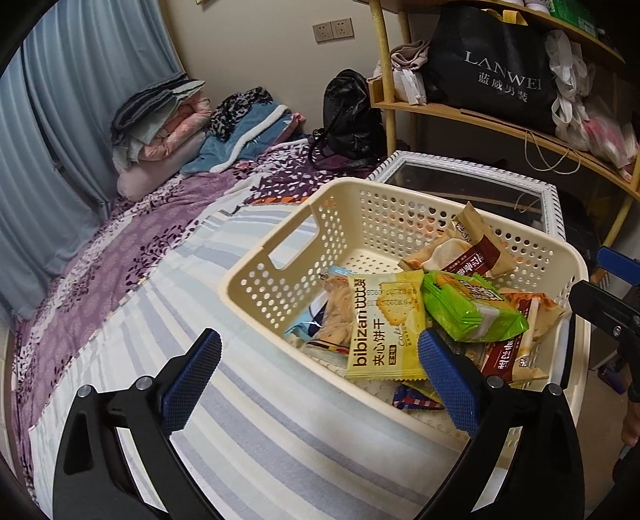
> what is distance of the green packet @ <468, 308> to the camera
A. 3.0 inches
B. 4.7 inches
B.
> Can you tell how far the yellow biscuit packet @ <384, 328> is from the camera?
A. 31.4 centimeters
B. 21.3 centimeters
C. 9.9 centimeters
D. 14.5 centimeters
D.
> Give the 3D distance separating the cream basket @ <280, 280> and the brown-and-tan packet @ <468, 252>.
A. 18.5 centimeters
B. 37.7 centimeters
A.
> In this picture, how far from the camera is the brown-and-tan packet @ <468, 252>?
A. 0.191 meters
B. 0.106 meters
A.
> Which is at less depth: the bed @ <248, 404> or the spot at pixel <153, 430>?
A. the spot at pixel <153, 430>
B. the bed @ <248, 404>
A.
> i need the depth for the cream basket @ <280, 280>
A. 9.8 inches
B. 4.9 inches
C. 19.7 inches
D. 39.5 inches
A.
